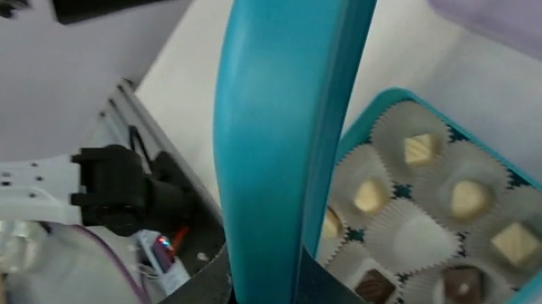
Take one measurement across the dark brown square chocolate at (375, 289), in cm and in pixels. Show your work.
Actual size ≈ 2.7 cm
Edge pixels: (362, 278), (387, 299)
Apparent size = √((387 - 362)² + (299 - 278)²) = 33 px
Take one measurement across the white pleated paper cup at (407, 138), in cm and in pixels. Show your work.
Actual size ≈ 5.8 cm
Edge pixels: (384, 162), (433, 113)
Apparent size = √((433 - 384)² + (162 - 113)²) = 69 px
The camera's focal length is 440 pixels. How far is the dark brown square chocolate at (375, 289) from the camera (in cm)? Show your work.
Depth = focal length · actual size / apparent size = 440 · 2.7 / 33 = 36.0 cm
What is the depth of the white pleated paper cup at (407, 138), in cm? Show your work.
Depth = focal length · actual size / apparent size = 440 · 5.8 / 69 = 37.0 cm
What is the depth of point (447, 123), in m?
0.34
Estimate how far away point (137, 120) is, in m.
0.70
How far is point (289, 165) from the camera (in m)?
0.06
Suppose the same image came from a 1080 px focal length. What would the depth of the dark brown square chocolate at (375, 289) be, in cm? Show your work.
Depth = focal length · actual size / apparent size = 1080 · 2.7 / 33 = 88.4 cm
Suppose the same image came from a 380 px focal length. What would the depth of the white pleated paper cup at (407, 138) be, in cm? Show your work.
Depth = focal length · actual size / apparent size = 380 · 5.8 / 69 = 31.9 cm
